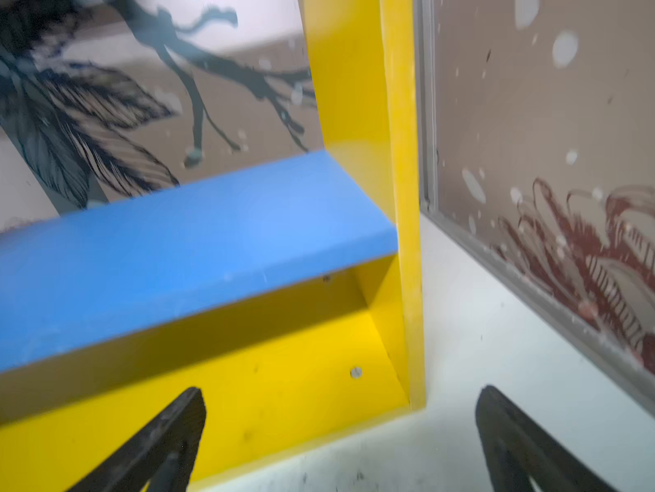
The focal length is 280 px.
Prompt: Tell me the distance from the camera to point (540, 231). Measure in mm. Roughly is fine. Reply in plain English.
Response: The distance between the lens and point (540, 231) is 297 mm.

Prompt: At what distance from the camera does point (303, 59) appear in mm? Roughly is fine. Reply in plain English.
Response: From the viewpoint of this photo, point (303, 59) is 451 mm away.

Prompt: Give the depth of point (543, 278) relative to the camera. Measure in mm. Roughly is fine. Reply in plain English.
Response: Point (543, 278) is at a depth of 312 mm.

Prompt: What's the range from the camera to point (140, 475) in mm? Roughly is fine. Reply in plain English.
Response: Point (140, 475) is at a depth of 68 mm.

